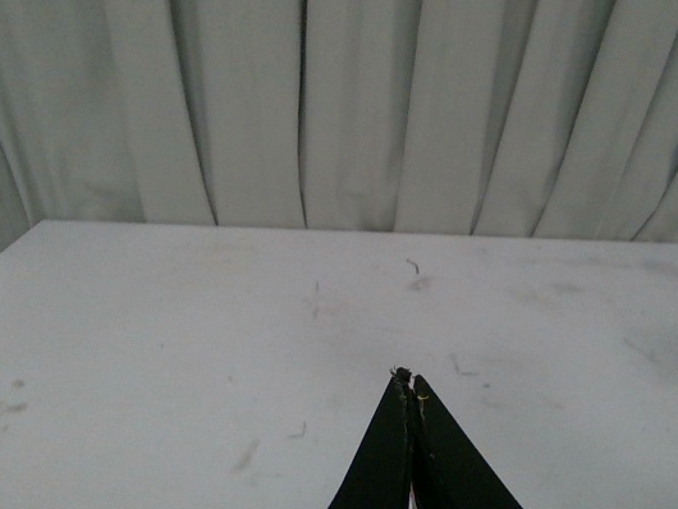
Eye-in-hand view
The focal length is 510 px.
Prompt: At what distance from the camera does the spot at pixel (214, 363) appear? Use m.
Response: 0.478 m

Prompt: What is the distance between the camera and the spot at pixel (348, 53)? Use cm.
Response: 56.4 cm

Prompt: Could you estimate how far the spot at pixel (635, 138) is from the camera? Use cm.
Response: 59.2 cm

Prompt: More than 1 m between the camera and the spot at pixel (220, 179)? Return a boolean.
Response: false

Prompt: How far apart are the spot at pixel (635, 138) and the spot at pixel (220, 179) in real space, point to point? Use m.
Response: 0.506 m

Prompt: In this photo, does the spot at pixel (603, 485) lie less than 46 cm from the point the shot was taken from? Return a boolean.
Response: true

